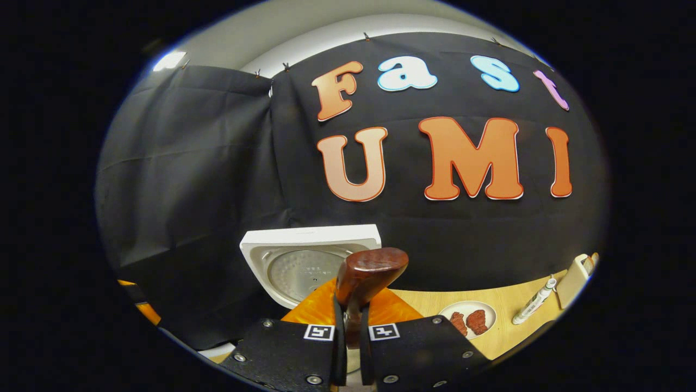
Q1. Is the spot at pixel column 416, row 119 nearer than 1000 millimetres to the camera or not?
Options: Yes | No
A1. Yes

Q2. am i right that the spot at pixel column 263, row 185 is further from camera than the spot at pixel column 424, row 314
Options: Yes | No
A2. Yes

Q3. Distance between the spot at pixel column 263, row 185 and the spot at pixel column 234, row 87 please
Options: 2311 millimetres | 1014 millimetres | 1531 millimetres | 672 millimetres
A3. 672 millimetres

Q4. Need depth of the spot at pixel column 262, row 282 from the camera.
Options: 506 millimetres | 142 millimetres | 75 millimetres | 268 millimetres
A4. 268 millimetres

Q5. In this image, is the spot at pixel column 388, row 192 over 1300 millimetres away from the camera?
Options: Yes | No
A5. No

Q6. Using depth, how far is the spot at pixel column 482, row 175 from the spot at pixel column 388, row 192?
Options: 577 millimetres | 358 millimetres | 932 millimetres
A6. 358 millimetres

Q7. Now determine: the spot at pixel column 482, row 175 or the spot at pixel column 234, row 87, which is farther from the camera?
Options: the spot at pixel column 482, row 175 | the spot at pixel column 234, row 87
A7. the spot at pixel column 234, row 87

